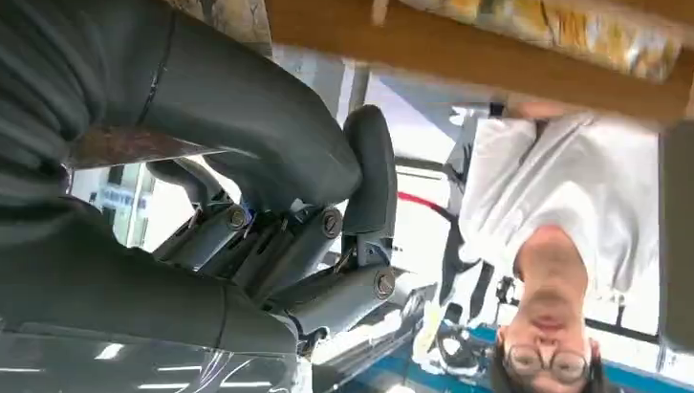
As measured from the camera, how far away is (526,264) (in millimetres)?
781

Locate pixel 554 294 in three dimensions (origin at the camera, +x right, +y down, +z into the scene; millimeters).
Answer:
(363, 172, 709)

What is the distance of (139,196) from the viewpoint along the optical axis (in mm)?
3095

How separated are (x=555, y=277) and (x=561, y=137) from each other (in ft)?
0.904

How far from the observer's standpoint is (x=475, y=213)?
85.1 centimetres

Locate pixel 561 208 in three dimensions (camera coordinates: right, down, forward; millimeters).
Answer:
(413, 24, 781)

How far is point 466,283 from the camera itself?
1.857 metres

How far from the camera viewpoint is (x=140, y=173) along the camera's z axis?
311.3cm

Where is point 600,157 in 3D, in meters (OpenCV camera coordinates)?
(0.479, -0.074, 0.764)

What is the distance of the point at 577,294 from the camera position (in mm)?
716

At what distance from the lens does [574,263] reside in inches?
29.32

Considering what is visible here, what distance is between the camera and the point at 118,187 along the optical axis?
3.246 meters

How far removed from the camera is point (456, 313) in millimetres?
1884
